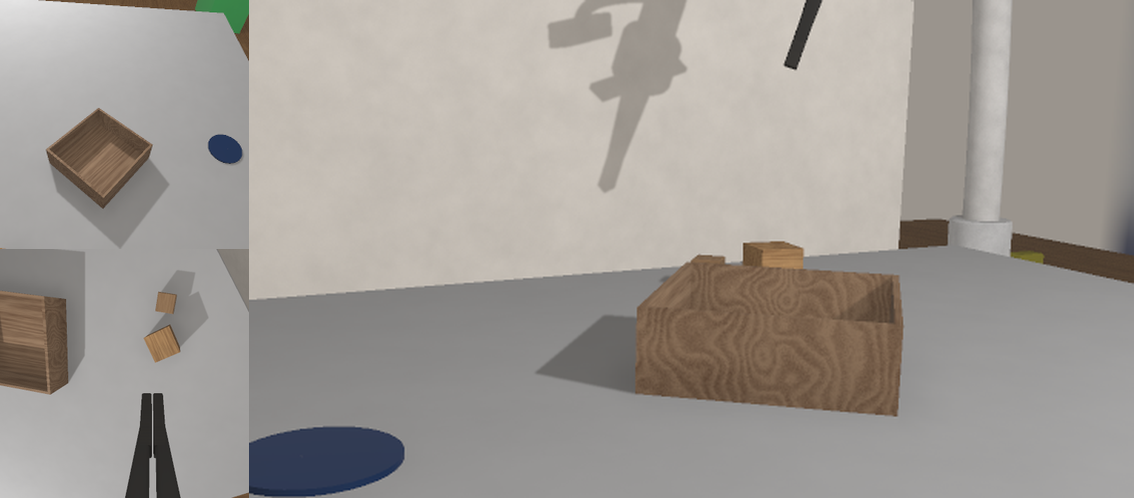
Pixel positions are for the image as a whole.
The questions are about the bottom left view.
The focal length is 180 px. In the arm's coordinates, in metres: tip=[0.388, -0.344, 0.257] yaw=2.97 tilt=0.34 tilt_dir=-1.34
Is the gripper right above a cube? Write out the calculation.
Cube: at (162, 343)
Spot straight below the gripper: (167, 350)
Error right in the picture ≈ -0.007 m
Error up in the picture ≈ 0.012 m
Picture right, in the arm's axes = (cos(yaw), sin(yaw)) = (cos(2.97), sin(2.97)) = (-0.985, 0.171)
Picture up, in the arm's axes = (-sin(yaw), cos(yaw)) = (-0.171, -0.985)
Move = error right × picture right + error up × picture up = -0.007 × (-0.985, 0.171) + 0.012 × (-0.171, -0.985) = (0.005, -0.013) m
New position = tip + move = (0.388, -0.344) + (0.005, -0.013) = (0.393, -0.357) m
Distance to move = √(0.005² + (-0.013)²) = 0.014 m
Lined up (within 0.02 m)? 0.014 < 0.02, so yes
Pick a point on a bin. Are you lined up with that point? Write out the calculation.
Bin: at (13, 338)
Spot straight below the gripper: (167, 350)
Error right in the picture ≈ -0.328 m
Error up in the picture ≈ 0.012 m
Picture right, in the arm's axes = (cos(yaw), sin(yaw)) = (cos(2.97), sin(2.97)) = (-0.985, 0.171)
Picture up, in the arm's axes = (-sin(yaw), cos(yaw)) = (-0.171, -0.985)
Move = error right × picture right + error up × picture up = -0.328 × (-0.985, 0.171) + 0.012 × (-0.171, -0.985) = (0.321, -0.068) m
New position = tip + move = (0.388, -0.344) + (0.321, -0.068) = (0.709, -0.412) m
Distance to move = √(0.321² + (-0.068)²) = 0.328 m
Lined up (within 0.02 m)? 0.328 ≥ 0.02, so no
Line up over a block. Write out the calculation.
Block: at (166, 302)
Spot straight below the gripper: (167, 350)
Error right in the picture ≈ -0.003 m
Error up in the picture ≈ 0.076 m
Picture right, in the arm's axes = (cos(yaw), sin(yaw)) = (cos(2.97), sin(2.97)) = (-0.985, 0.171)
Picture up, in the arm's axes = (-sin(yaw), cos(yaw)) = (-0.171, -0.985)
Move = error right × picture right + error up × picture up = -0.003 × (-0.985, 0.171) + 0.076 × (-0.171, -0.985) = (-0.010, -0.075) m
New position = tip + move = (0.388, -0.344) + (-0.010, -0.075) = (0.378, -0.419) m
Distance to move = √((-0.010)² + (-0.075)²) = 0.076 m
Lined up already (within 0.02 m)? 0.076 ≥ 0.02, so no
